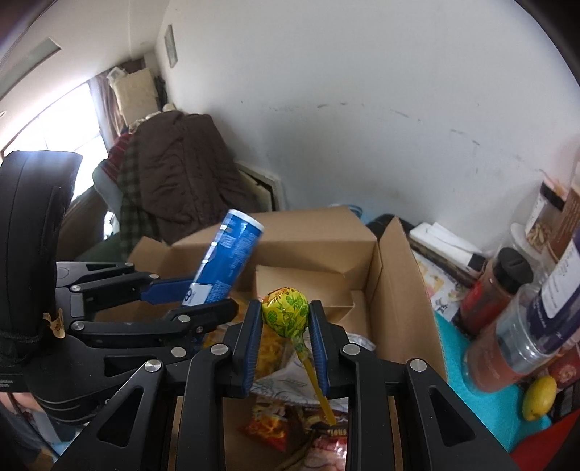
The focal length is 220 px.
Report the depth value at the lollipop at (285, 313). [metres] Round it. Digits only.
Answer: 0.10
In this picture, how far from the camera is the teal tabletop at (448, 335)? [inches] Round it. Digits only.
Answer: 8
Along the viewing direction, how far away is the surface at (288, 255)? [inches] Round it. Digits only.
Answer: 9
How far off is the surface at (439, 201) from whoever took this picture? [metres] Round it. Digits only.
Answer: 0.31
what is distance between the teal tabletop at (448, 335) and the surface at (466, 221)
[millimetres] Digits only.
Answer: 192
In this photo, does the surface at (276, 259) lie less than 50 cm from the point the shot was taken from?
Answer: Yes.
